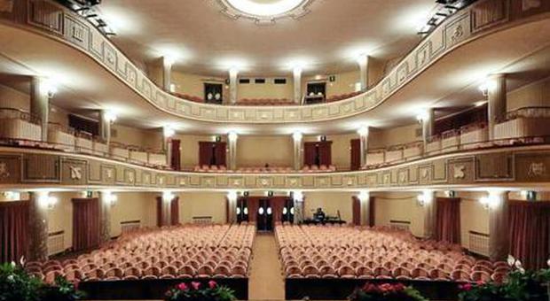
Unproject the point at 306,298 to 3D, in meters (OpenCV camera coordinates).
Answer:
(0.45, 2.11, 6.16)

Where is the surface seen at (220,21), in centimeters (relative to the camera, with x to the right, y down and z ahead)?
(-217, -513, 1728)

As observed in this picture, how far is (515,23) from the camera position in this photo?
8719mm

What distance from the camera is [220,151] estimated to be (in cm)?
2620

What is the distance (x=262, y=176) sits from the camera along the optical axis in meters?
22.9

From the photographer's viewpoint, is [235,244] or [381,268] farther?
[235,244]

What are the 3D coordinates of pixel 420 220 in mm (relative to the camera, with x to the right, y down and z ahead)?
(6998, 3382, 20844)

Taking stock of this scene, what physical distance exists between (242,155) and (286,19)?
36.4 ft

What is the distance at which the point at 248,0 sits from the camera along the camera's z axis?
16359mm

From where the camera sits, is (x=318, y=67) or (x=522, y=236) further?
(x=318, y=67)

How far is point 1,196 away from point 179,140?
1357 centimetres

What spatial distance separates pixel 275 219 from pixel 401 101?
446 inches

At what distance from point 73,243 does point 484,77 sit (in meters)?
16.2

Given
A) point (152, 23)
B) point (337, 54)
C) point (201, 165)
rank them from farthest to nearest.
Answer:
point (201, 165)
point (337, 54)
point (152, 23)

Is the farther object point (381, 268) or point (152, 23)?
point (152, 23)

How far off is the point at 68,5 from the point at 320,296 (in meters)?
9.33

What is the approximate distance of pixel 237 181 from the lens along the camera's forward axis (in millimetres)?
22766

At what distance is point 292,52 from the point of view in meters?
21.8

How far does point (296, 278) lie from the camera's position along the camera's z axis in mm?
9477

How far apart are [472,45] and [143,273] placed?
30.1 ft

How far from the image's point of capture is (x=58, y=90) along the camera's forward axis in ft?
48.8

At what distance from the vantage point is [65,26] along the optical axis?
10312mm

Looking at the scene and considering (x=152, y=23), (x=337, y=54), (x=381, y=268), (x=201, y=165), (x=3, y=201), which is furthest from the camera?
(x=201, y=165)
